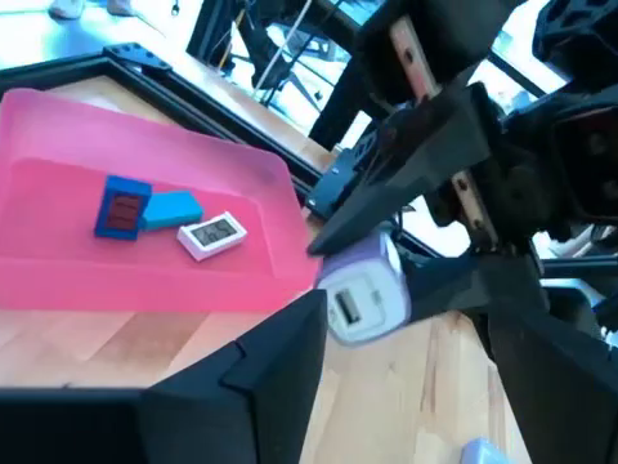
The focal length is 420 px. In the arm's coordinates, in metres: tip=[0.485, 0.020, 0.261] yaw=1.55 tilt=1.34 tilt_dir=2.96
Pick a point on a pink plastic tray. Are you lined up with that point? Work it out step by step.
Pink plastic tray: pixel (30, 263)
Going straight down, the gripper lands: below the picture
Offset right in the picture ≈ -0.141 m
Offset up in the picture ≈ 0.123 m
Picture right, in the arm's axes = (cos(yaw), sin(yaw)) = (cos(1.55), sin(1.55)) = (0.021, 1.000)
Picture up, in the arm's axes = (-sin(yaw), cos(yaw)) = (-1.000, 0.021)
Move = offset right * picture right + offset up * picture up = -0.141 * (0.021, 1.000) + 0.123 * (-1.000, 0.021) = (-0.126, -0.138) m
Target = tip + move = (0.485, 0.020) + (-0.126, -0.138) = (0.359, -0.118) m
Distance to move = sqrt((-0.126)^2 + (-0.138)^2) = 0.187 m
Lined up (within 0.02 m)? 0.187 >= 0.02, so no
